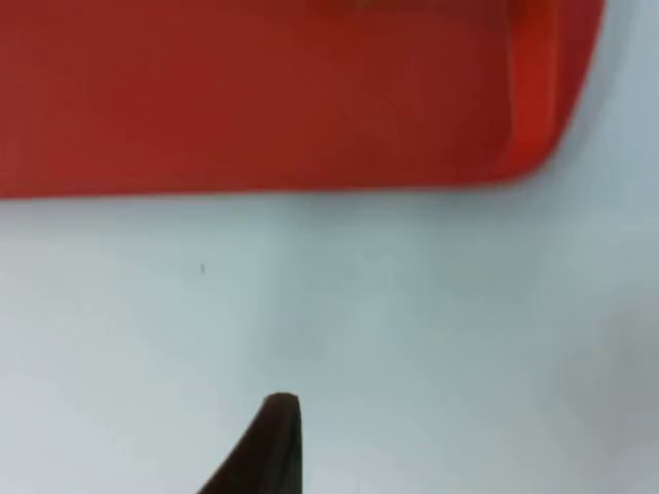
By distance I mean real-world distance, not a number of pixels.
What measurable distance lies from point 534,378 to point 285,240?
0.106 m

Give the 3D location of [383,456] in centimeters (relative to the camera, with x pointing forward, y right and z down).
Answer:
(22.5, 2.0, 6.8)

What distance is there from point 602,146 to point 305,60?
0.122 m

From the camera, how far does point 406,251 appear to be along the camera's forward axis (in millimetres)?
241

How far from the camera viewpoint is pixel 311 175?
0.242m

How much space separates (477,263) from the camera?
9.36 inches

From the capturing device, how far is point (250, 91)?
0.256 m

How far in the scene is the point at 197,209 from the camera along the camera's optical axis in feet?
0.823

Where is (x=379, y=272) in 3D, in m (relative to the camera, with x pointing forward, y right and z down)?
(0.239, 0.020, 0.003)

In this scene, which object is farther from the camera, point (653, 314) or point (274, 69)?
point (274, 69)

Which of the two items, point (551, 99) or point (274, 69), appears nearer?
point (551, 99)

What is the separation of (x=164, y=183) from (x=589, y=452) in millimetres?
184

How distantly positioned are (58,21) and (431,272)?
7.51 inches

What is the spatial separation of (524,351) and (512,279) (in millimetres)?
27

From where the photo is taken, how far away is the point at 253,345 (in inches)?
9.31

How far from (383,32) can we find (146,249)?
0.130 meters

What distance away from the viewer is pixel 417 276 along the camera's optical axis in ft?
0.782

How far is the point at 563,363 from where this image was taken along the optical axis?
0.746ft

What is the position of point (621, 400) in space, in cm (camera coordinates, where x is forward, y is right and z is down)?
(22.3, 10.3, 4.8)

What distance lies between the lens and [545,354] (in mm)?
229
